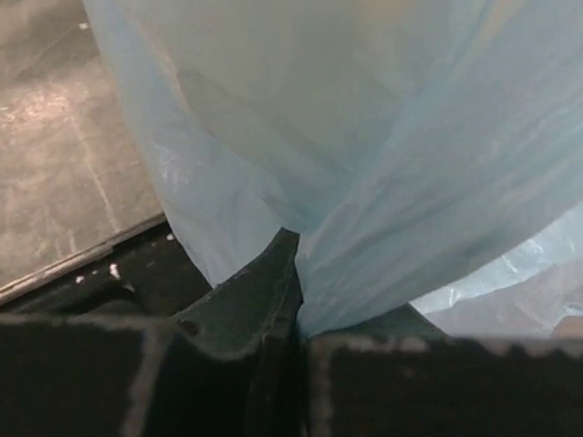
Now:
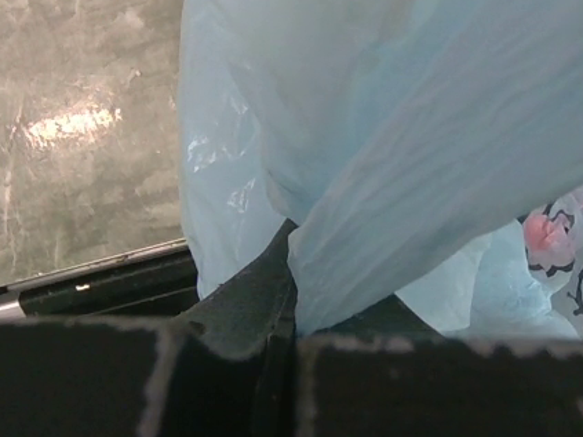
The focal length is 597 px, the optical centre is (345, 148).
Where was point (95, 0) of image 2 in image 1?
out of view
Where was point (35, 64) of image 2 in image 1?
out of view
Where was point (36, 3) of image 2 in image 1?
out of view
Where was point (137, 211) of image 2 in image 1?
out of view
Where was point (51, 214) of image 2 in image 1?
out of view
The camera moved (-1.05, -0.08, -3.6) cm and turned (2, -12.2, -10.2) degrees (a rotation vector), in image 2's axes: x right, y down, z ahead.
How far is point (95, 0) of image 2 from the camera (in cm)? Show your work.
Same point in image 1: out of view, so can't triangulate
Estimated depth ≈ 22.9 cm
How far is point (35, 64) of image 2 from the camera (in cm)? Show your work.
Same point in image 1: out of view, so can't triangulate
Estimated depth ≈ 23.3 cm
